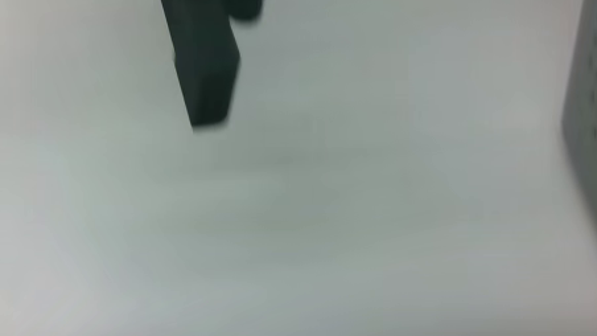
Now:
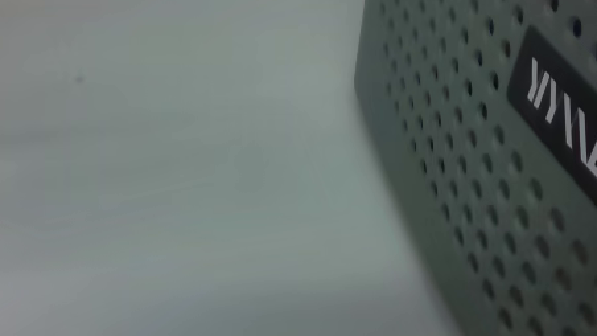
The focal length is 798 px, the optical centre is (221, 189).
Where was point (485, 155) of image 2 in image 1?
out of view
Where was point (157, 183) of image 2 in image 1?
[377, 208]
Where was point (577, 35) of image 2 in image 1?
out of view
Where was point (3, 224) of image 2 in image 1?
[250, 237]
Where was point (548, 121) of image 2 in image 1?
out of view
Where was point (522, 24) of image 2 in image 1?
out of view
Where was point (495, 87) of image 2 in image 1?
out of view
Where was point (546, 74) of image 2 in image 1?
out of view
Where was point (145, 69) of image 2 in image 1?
[366, 109]
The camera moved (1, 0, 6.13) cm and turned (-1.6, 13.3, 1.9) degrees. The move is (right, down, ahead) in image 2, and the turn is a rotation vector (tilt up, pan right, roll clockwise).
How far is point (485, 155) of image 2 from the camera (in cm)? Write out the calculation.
Match in image 1: out of view, so can't triangulate
Estimated depth ~ 21.6 cm
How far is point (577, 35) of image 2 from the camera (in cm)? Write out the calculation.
Match in image 1: out of view, so can't triangulate
Estimated depth ~ 17.0 cm
